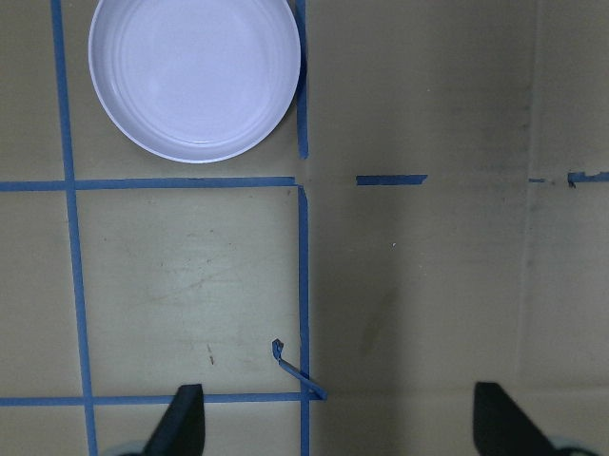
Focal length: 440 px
please estimate depth for the surface at <510, 137>
Measure in inches.
18.0
From this vantage point, how far off is the surface at <374, 203>? Measure in inches.
18.3
What's the z-distance of the surface at <187, 369> from the camera? Measure in inches.
19.1
